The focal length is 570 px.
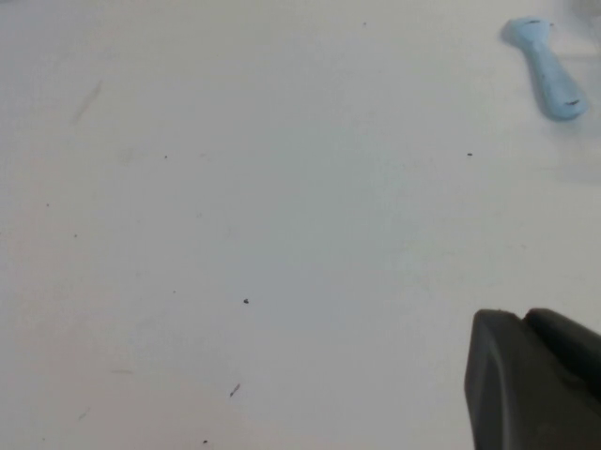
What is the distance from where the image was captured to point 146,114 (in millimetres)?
489

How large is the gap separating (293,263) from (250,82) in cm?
22.7

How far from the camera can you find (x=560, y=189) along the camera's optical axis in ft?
1.125

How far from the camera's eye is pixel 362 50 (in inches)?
20.12

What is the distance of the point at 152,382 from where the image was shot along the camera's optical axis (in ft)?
0.964

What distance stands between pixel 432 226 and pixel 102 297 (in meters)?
0.200

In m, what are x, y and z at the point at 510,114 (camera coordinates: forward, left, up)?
(0.401, -0.145, 0.081)

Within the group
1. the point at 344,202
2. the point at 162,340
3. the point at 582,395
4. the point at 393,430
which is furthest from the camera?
the point at 344,202

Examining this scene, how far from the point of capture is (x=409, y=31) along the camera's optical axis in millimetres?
522

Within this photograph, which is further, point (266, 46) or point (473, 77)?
point (266, 46)

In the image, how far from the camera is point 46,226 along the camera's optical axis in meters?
0.400

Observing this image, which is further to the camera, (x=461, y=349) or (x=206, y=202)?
(x=206, y=202)

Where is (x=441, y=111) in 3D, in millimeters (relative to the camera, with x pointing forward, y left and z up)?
(421, -102, 88)

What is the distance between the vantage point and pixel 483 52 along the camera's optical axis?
47.1 cm

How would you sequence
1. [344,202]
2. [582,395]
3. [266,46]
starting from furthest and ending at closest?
[266,46] → [344,202] → [582,395]

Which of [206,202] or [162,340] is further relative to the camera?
[206,202]

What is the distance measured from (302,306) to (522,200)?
0.481 feet

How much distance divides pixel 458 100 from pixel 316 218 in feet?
0.505

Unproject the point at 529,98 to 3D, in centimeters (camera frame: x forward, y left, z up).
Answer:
(41.0, -16.1, 9.4)

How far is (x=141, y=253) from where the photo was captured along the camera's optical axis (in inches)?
14.32

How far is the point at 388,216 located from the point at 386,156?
0.061m

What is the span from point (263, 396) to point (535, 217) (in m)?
0.183

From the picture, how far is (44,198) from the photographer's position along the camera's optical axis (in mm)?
424
